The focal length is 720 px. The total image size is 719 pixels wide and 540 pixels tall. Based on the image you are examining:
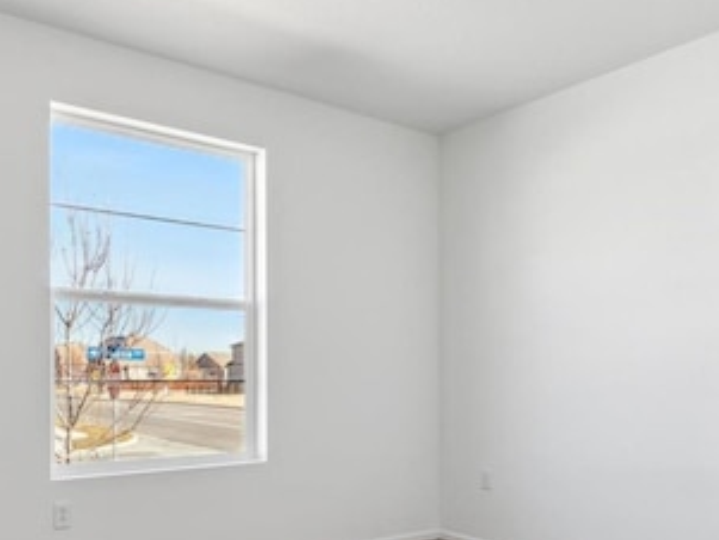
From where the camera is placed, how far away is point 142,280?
11.9ft

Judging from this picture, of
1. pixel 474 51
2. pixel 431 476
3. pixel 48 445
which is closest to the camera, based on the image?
pixel 48 445

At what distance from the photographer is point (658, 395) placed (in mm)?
3592

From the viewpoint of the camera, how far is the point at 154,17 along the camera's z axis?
3316mm

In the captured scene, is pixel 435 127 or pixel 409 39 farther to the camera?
pixel 435 127

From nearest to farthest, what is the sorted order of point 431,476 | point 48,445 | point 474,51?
point 48,445, point 474,51, point 431,476

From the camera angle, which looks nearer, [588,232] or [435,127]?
[588,232]

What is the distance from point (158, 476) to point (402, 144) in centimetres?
259

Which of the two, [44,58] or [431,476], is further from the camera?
[431,476]

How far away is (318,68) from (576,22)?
4.15ft

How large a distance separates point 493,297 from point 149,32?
2.42m

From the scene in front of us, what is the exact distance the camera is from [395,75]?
4.01 meters

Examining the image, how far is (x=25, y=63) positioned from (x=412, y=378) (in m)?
2.79

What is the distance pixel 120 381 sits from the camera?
3.47 m

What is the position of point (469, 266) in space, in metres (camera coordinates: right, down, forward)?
(0.69, -0.01, 4.67)

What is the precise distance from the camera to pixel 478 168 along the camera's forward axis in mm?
4698

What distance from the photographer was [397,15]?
3.37 metres

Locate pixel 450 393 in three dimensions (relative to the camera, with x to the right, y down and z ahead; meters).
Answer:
(0.58, 0.81, 4.68)

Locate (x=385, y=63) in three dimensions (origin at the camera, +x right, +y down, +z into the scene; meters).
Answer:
(0.12, -1.04, 3.86)

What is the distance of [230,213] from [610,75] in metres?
2.14

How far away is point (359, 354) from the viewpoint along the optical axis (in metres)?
4.36

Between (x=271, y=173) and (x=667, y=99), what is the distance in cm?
205

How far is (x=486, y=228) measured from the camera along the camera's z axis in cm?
459
